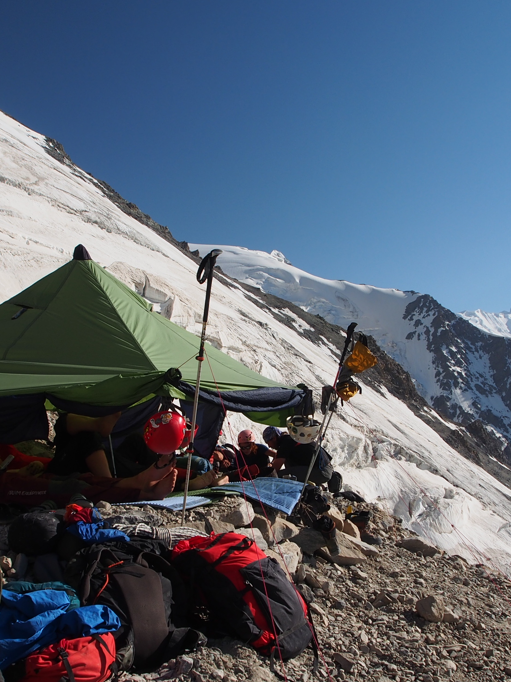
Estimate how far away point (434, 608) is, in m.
5.145
